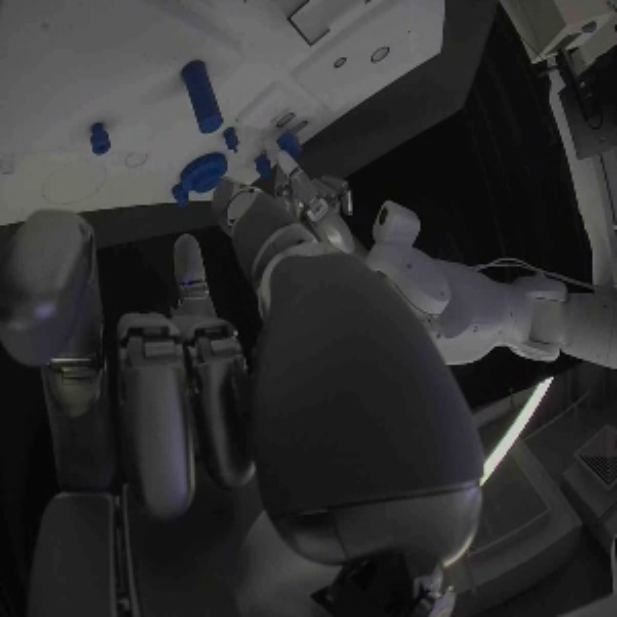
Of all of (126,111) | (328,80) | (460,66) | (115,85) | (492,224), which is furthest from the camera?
(492,224)

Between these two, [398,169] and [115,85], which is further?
[398,169]

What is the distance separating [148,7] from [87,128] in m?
0.084

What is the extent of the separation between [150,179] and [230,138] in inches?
3.84

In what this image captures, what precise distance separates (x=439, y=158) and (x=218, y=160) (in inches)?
52.40

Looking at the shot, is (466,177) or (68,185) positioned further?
(466,177)

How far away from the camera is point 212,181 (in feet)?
1.021

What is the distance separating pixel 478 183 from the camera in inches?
47.73

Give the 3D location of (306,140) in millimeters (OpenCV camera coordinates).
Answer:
(2, -201, 383)

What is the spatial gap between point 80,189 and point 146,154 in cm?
7.3

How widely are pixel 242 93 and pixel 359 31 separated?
114mm

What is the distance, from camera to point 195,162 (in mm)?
273

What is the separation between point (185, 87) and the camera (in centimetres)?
15.2

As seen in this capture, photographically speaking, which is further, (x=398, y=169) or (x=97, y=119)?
(x=398, y=169)

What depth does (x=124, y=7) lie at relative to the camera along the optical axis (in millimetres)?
78

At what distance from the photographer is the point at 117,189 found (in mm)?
233

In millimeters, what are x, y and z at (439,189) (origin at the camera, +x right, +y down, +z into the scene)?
(674, -464, 1269)

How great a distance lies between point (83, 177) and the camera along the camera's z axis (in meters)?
0.178

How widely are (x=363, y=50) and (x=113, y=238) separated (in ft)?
1.263

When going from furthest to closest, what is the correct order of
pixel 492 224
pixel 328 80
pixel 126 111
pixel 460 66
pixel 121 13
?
pixel 492 224, pixel 460 66, pixel 328 80, pixel 126 111, pixel 121 13

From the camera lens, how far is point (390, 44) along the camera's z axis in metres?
0.227

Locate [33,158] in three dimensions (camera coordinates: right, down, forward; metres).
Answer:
(-0.197, -0.087, 0.121)

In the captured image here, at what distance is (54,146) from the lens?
0.118m
